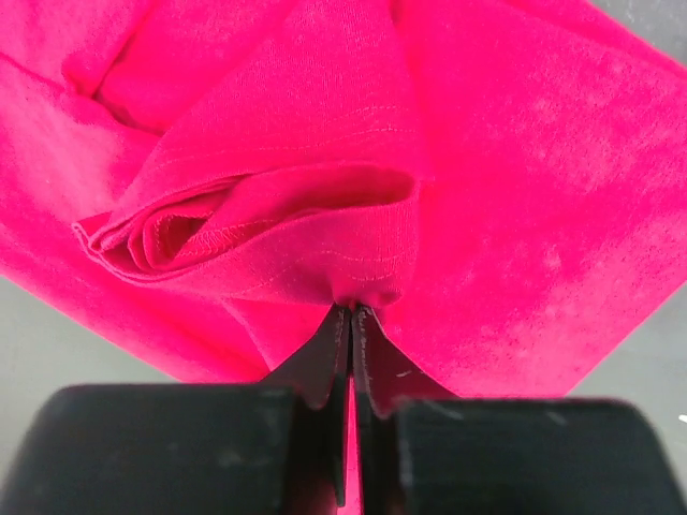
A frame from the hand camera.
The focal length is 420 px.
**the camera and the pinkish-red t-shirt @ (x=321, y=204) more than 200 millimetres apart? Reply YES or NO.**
NO.

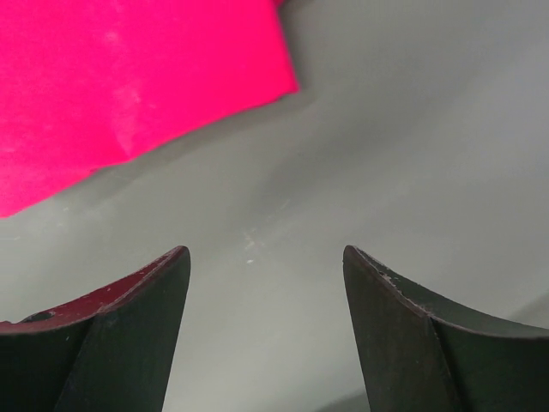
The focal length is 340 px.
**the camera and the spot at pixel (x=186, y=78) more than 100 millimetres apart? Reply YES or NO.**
YES.

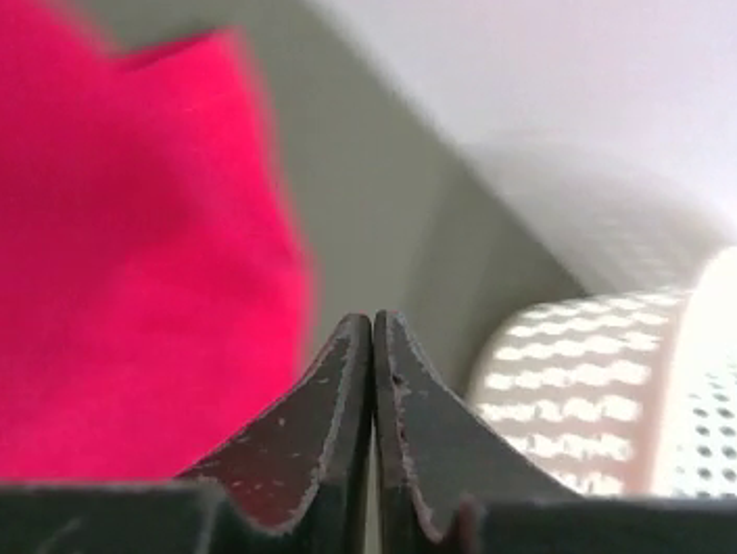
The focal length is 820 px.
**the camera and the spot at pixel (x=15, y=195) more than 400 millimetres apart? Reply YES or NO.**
NO.

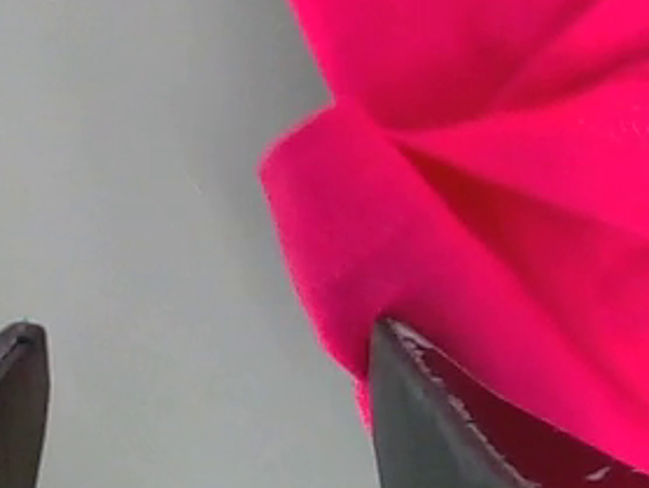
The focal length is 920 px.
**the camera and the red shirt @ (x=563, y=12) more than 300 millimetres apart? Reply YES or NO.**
NO.

